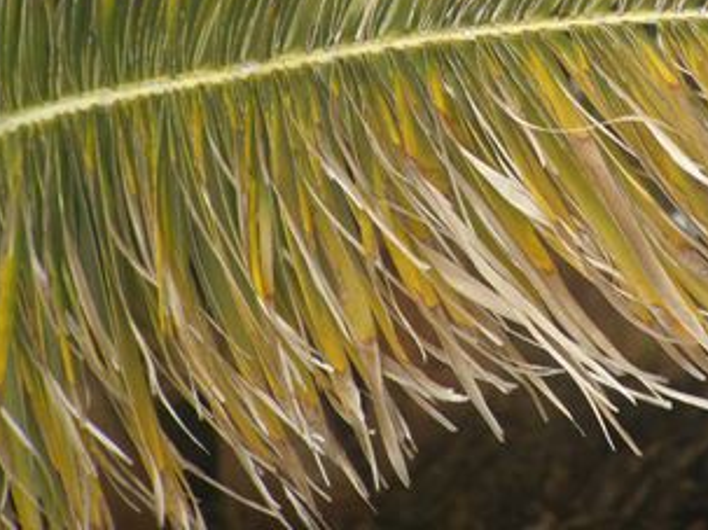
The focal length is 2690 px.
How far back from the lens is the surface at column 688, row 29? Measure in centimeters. I'd say 249.8 cm.
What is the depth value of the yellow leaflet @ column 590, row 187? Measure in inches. Approximately 95.8 in.
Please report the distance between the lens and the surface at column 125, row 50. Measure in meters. 2.529 m, roughly.
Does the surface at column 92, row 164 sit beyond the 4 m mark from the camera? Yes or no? no
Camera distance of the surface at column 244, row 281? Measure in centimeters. Maybe 248.8 cm.
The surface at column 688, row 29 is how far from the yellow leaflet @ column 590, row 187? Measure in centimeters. 18.4 cm
